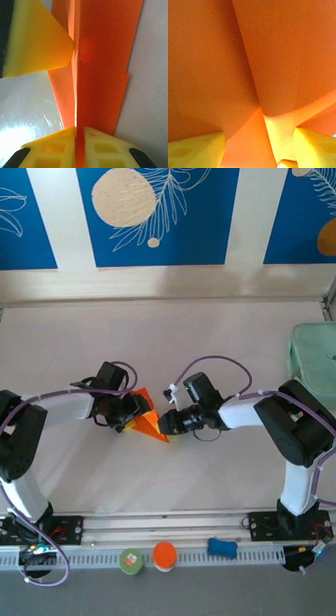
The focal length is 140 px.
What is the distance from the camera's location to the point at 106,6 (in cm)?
8.6

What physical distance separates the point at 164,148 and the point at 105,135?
0.094 ft

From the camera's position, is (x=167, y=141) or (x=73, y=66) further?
(x=73, y=66)

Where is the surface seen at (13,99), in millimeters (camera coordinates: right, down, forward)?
(-103, 23, 197)

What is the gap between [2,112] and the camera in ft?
0.75

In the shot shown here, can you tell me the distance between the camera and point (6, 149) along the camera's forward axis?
21.0 centimetres

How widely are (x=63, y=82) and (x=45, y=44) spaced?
5.8cm

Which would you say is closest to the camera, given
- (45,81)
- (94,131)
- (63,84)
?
(94,131)

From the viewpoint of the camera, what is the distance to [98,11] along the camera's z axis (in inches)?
3.47

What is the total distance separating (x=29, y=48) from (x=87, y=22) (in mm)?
53

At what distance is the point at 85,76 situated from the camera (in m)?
0.09

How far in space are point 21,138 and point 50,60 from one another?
0.494 feet

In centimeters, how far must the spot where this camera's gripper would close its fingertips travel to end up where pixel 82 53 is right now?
5.5

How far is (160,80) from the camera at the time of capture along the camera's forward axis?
0.230 feet

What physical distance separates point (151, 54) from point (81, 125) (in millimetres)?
60

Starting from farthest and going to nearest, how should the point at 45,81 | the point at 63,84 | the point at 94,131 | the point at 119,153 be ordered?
the point at 45,81
the point at 63,84
the point at 94,131
the point at 119,153

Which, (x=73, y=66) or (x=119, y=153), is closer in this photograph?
(x=119, y=153)

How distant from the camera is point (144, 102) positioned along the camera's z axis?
7.5 centimetres

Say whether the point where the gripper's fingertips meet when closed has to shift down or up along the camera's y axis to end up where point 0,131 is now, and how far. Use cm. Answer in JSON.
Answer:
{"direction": "down", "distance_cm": 4.9}

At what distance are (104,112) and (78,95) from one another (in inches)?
0.83

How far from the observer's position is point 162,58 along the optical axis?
0.229 feet

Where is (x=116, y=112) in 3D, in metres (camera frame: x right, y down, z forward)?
(0.019, 0.017, 0.083)

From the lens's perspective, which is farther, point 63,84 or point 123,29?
point 63,84

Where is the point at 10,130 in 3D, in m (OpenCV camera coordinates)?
(-0.110, 0.070, 0.201)

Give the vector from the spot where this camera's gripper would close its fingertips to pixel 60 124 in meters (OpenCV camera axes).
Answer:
(-0.019, 0.002, 0.029)

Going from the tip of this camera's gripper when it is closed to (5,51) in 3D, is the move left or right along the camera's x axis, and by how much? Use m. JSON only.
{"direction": "left", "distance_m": 0.026}

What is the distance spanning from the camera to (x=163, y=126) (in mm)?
68
